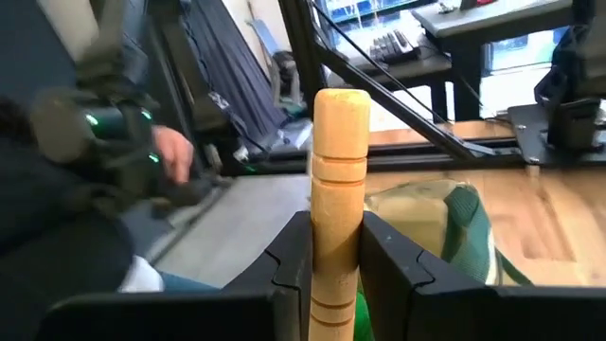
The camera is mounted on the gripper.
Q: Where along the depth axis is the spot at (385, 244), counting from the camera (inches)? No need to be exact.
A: approx. 3 inches
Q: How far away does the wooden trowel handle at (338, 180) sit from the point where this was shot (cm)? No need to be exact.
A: approx. 9 centimetres
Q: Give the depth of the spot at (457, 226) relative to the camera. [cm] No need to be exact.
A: approx. 20 centimetres
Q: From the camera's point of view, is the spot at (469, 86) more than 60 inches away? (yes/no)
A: no
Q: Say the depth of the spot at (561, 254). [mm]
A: approx. 318 millimetres
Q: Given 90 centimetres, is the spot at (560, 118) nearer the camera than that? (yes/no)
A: yes
